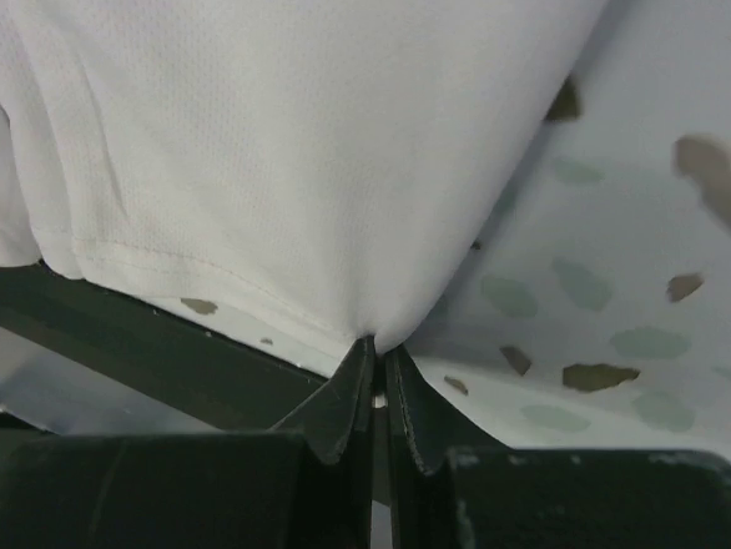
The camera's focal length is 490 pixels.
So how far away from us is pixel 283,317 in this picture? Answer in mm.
about 157 mm
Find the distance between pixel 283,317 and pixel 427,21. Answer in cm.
about 10.4 cm
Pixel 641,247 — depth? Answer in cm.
about 8.8 cm
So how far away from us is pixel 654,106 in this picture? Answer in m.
about 0.070 m
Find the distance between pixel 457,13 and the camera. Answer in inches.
about 2.8 in
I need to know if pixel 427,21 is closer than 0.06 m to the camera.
no
